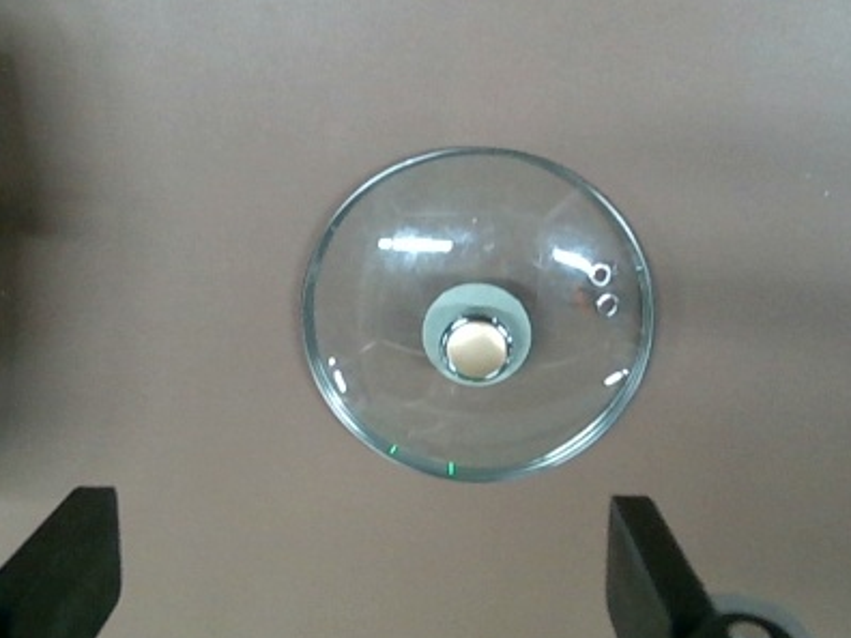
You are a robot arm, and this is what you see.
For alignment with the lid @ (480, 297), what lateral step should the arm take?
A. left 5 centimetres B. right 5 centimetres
B. right 5 centimetres

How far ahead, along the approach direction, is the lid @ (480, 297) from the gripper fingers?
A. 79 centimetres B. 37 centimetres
B. 37 centimetres

